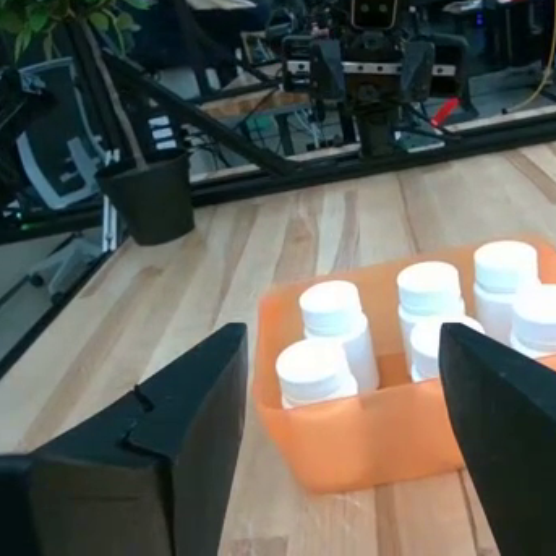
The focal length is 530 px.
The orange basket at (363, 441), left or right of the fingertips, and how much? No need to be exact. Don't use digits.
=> right: seventeen millimetres
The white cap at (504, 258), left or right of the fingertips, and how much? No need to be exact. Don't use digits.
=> right: ninety-three millimetres
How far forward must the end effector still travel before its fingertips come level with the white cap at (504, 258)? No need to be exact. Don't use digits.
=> one hundred sixty-four millimetres
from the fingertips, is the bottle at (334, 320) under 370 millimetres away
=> yes
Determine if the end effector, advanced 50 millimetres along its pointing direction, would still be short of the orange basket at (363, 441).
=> yes
